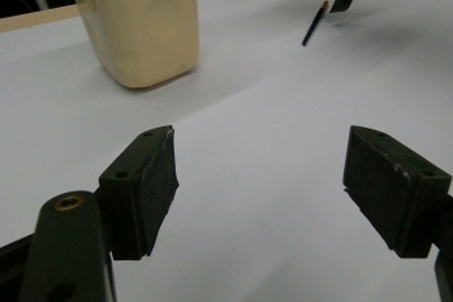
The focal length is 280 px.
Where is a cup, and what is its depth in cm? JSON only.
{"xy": [143, 31], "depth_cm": 21.9}
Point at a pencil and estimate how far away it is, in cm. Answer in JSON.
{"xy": [310, 30], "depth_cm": 36.4}
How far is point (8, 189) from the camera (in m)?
0.18
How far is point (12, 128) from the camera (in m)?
0.22
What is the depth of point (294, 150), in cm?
21.8
